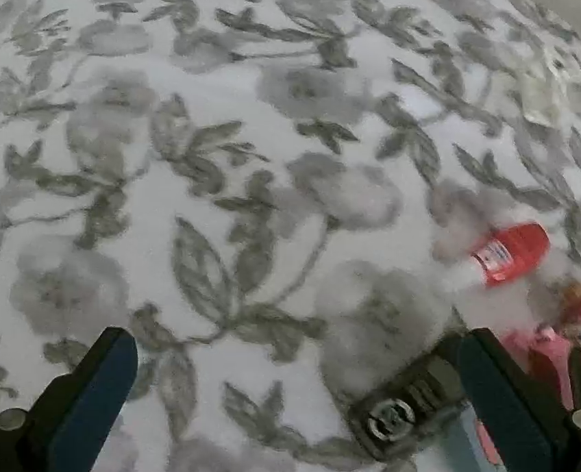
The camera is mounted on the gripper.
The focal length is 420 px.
The z-distance from the camera to the surface at (212, 435) is 182 mm.
The z-distance from the camera to the surface at (388, 274) is 219 mm.
The z-distance from the camera to the surface at (326, 68) is 272 mm.
The z-distance from the camera to the surface at (366, 44) is 285 mm.
The z-distance from the camera to the surface at (199, 20) is 288 mm.
The z-distance from the camera to the surface at (416, 116) is 261 mm.
